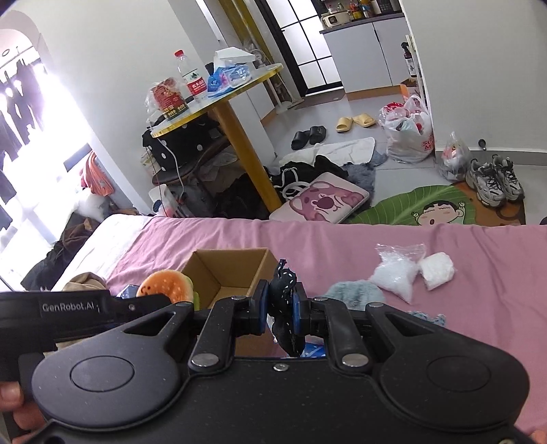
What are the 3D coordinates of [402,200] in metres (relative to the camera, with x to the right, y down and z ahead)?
(0.524, -0.107, 1.006)

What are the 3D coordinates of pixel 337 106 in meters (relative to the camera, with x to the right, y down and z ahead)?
(0.536, -1.129, 2.184)

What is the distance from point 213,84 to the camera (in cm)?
67.4

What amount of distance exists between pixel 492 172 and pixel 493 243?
0.758 m

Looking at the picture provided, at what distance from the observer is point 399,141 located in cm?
109.3

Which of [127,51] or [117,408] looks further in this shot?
[127,51]

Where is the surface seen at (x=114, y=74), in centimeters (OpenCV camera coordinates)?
(-101.5, -91.8, 109.0)

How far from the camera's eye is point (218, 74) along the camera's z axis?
65.0cm

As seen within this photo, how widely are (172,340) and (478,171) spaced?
44.36 inches

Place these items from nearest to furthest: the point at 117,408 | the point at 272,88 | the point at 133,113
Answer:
the point at 117,408, the point at 133,113, the point at 272,88

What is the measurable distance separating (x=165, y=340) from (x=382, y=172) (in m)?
1.299

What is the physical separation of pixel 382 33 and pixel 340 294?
7.317ft

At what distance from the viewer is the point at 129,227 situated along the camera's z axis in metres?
0.852

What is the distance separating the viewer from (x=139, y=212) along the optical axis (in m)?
1.597

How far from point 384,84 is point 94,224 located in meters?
2.928

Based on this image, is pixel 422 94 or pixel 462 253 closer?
pixel 462 253

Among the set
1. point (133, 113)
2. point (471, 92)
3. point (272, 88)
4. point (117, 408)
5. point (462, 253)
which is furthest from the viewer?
point (272, 88)

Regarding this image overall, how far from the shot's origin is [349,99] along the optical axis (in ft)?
7.129

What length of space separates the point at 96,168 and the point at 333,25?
2327mm

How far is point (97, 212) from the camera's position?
1.898 meters

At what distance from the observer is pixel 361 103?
2024 mm

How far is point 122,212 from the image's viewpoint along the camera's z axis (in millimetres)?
1964

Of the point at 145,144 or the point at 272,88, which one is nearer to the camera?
the point at 145,144
